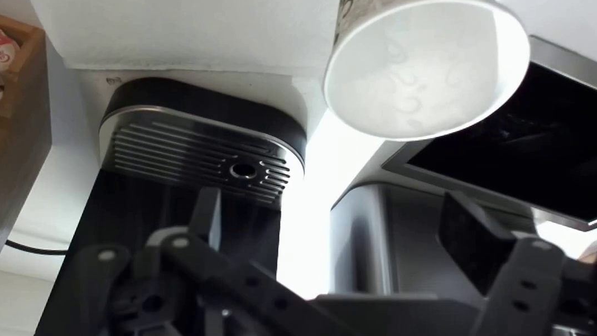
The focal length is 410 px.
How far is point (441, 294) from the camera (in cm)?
40.6
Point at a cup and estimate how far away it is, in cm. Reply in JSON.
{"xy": [427, 69], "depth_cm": 22.2}
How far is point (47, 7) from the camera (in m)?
0.311
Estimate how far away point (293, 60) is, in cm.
33.0
